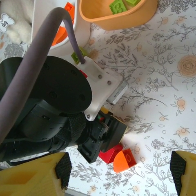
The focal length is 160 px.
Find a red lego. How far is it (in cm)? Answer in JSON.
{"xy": [108, 155], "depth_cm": 28.8}
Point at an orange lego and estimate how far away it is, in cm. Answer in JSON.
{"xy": [125, 159], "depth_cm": 27.2}
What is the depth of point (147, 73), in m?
0.309
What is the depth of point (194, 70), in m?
0.267
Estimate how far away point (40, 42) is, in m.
0.072
